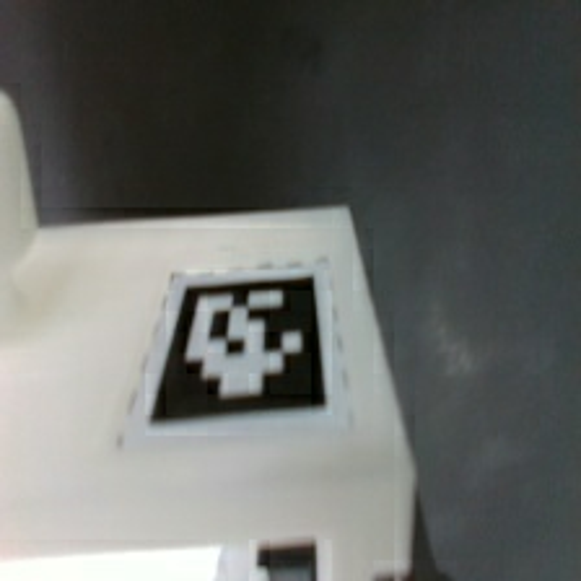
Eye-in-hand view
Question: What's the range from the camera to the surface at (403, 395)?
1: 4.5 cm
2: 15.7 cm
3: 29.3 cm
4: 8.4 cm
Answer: 2: 15.7 cm

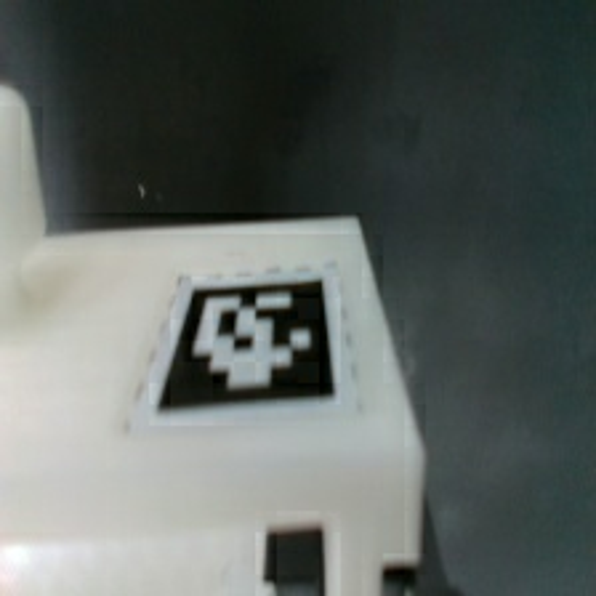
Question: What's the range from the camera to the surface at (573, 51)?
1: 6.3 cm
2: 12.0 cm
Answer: 2: 12.0 cm

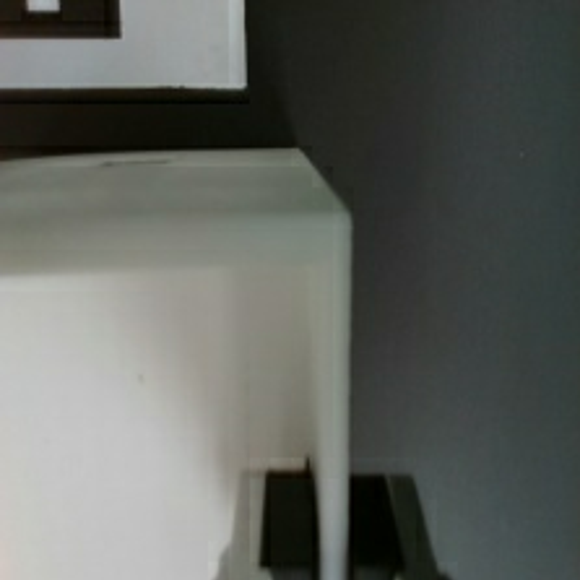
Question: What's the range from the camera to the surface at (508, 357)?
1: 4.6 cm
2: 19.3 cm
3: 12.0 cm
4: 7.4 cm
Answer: 2: 19.3 cm

